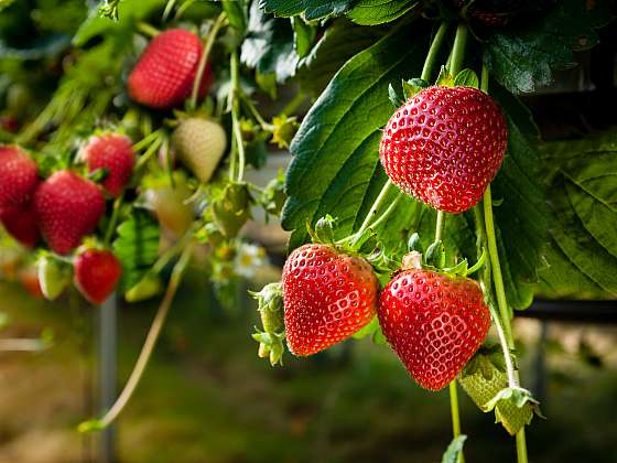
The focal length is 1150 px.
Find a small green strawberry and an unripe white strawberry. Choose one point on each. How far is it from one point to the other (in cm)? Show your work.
Small green strawberry: pixel (490, 385), depth ≈ 35.5 cm
Unripe white strawberry: pixel (199, 146), depth ≈ 49.6 cm
Gap across the image ≈ 13.3 cm
Depth gap = 49.6 - 35.5 = 14.1 cm
Total distance = √(gap across the image² + depth gap²) = √(13.3² + 14.1²) = 19.4 cm
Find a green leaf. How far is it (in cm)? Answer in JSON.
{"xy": [348, 140], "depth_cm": 39.4}
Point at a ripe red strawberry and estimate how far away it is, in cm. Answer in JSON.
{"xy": [445, 146], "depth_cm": 33.5}
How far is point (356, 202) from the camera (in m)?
0.395
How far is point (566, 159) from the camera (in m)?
0.437
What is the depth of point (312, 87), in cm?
44.4
